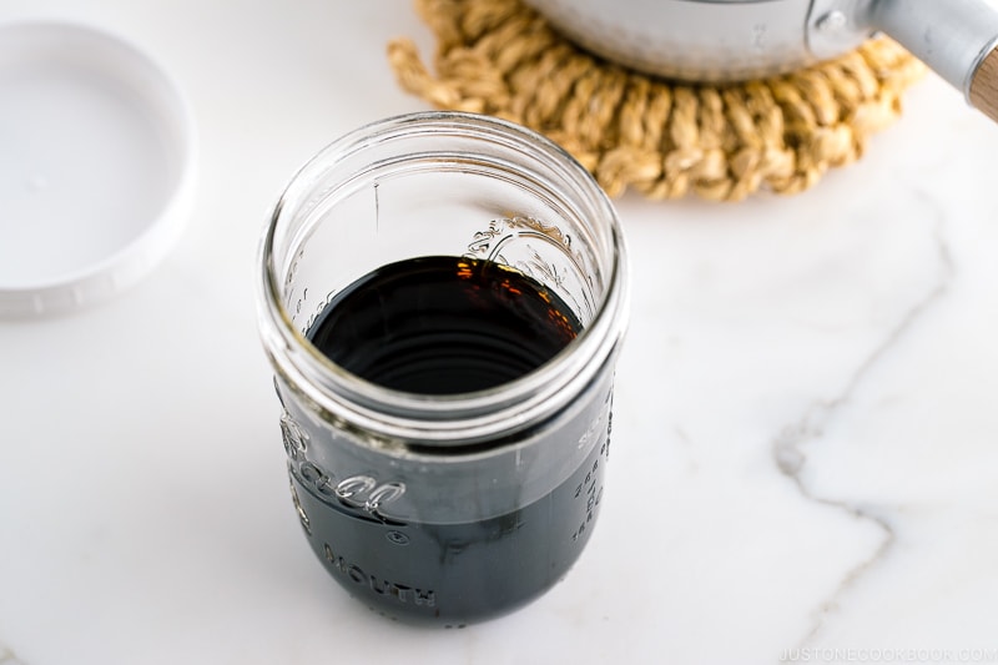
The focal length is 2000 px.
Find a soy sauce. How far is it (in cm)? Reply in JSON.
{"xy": [452, 358], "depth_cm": 50.8}
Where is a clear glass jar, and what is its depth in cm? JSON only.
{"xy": [469, 449], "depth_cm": 46.1}
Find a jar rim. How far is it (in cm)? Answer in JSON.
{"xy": [437, 408], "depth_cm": 44.7}
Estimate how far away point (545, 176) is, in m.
0.502
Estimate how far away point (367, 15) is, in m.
0.662
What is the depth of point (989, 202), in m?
0.625
